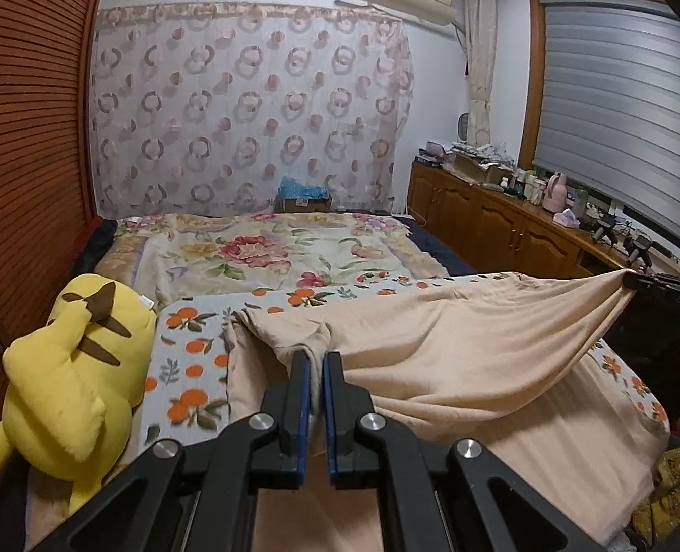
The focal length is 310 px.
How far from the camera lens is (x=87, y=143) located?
0.793 meters

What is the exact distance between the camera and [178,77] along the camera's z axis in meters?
1.464

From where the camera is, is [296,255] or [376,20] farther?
[376,20]

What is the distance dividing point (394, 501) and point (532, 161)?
7.677 ft

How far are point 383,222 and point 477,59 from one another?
1574 mm

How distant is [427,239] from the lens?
1.462 m

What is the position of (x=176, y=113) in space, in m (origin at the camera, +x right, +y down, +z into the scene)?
(-1.021, -1.049, 1.579)

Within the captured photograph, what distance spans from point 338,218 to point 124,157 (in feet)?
4.879

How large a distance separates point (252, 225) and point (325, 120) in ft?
3.611

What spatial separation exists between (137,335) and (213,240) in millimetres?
777

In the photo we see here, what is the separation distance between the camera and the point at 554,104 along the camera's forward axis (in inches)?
57.55

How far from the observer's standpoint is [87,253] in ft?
2.593

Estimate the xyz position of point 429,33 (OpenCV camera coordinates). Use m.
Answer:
(0.747, -1.914, 1.822)

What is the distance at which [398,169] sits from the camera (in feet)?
7.651

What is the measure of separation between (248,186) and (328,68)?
39.66 inches

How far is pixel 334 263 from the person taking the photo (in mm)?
1128

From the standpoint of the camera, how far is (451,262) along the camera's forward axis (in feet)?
4.112

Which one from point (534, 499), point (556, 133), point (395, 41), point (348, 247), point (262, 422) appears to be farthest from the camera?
point (395, 41)

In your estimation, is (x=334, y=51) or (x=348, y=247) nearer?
(x=348, y=247)

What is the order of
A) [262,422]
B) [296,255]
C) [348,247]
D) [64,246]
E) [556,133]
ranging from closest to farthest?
[262,422] < [64,246] < [296,255] < [348,247] < [556,133]

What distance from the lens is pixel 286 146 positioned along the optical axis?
1966 millimetres

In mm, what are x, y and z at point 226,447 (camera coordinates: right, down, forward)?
(-26, 41, 61)

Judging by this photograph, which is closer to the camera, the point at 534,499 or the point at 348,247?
the point at 534,499
